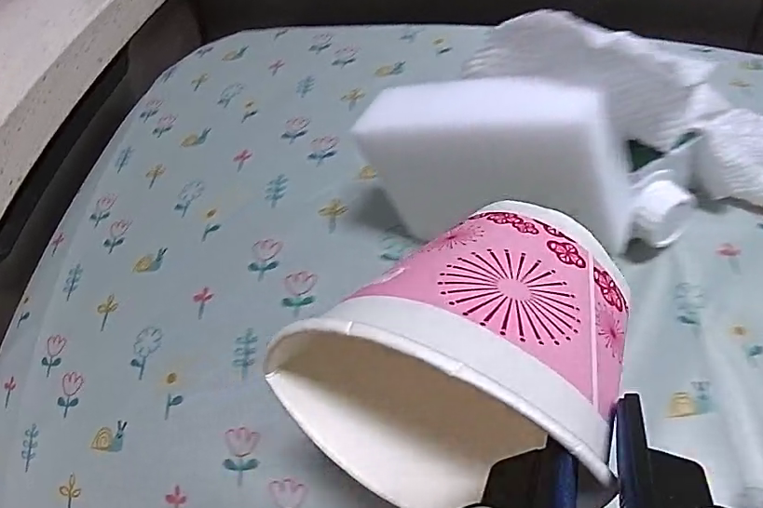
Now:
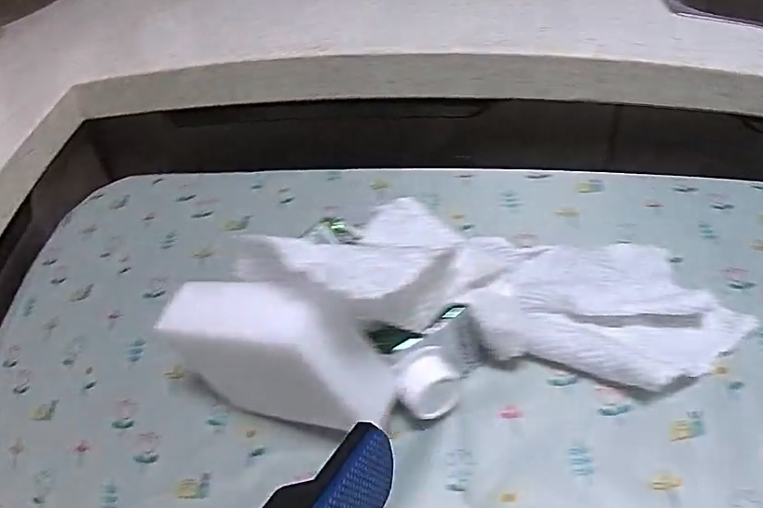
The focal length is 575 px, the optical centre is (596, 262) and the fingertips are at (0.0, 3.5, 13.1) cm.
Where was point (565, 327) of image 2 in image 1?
out of view
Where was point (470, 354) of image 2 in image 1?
[687, 190]
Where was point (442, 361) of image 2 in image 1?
[676, 187]
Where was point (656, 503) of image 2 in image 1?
out of view
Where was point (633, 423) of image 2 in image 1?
out of view
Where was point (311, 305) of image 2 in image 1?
[595, 91]
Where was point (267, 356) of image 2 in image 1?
[536, 143]
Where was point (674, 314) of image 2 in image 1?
out of view
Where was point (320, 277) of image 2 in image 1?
[607, 63]
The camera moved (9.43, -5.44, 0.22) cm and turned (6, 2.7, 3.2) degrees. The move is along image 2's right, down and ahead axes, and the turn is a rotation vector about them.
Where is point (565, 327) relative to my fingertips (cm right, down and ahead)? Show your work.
In image 1: out of view, so can't triangulate
Depth: about 29.4 cm
Right of the camera = (x - centre x) * depth / focal length = (565 - 596) * 29.4 / 575 = -1.6 cm
Down from the camera = (y - centre y) * depth / focal length = (327 - 262) * 29.4 / 575 = 3.3 cm
Offset = (right, down, depth) - fingertips = (-1.6, 3.3, 29.4) - (0.0, 3.5, 13.1) = (-1.6, -0.2, 16.3) cm
Between the fingers? no
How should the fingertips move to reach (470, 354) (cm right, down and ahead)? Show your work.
In image 1: (687, 190)
Lens distortion: small
Corrected for the turn = (687, 190) rotated by (-6, -2.7, -3.2) degrees = (656, 247)
Disparity in x = 656 - 470 = 186 px
Pixels from centre = 656 - 596 = 60 px
Depth = (focal length * move right - pixels from centre * move ahead) / disparity = (575 * 9.43 - 60 * 0.22) / 186 = (5422.25 - 13.2) / 186 = 5409.05 / 186 = 29.1 cm
Right of the camera: about -6.6 cm
Down from the camera: about 4.8 cm
Offset = (right, down, depth) - fingertips = (-6.6, 4.8, 29.1) - (0.0, 3.5, 13.1) = (-6.6, 1.3, 16.0) cm
Between the fingers? no
